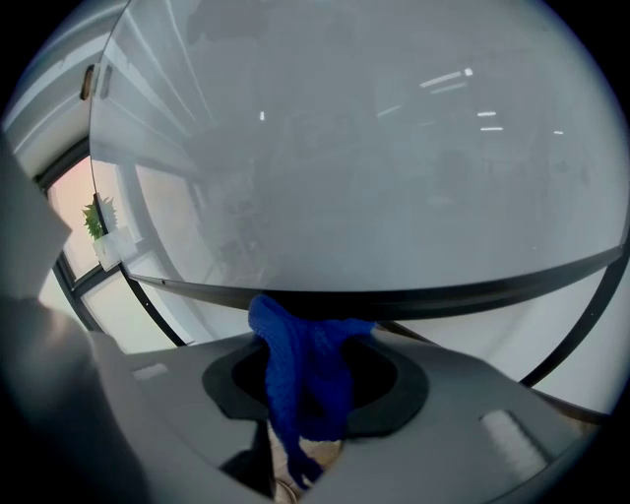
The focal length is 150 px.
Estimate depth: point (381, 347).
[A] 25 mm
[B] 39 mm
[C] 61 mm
C

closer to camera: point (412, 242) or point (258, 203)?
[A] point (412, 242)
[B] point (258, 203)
A

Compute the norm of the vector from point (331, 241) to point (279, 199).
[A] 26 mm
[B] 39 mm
B

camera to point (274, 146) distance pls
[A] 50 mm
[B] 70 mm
B

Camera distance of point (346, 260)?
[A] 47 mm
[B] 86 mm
B

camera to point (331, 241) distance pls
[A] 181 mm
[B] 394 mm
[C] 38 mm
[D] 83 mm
D

